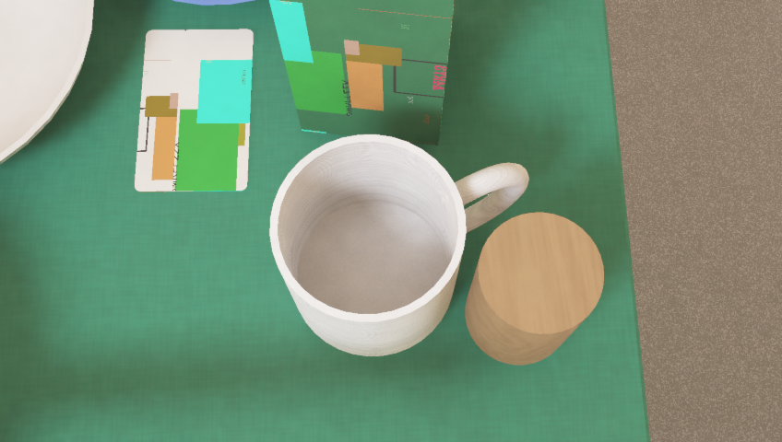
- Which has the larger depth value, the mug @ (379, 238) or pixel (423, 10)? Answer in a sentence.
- That would be the mug @ (379, 238).
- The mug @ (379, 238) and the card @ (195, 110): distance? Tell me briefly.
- About 112 mm, straight-line.
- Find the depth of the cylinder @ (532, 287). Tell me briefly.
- Around 367 mm.
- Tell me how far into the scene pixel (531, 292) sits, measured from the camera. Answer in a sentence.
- The depth is 366 mm.
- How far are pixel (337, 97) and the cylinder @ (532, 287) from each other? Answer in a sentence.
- I get 126 mm.
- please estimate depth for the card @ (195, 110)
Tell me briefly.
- 472 mm, roughly.
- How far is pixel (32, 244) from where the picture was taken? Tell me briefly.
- Roughly 453 mm.
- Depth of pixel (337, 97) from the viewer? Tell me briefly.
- Roughly 425 mm.
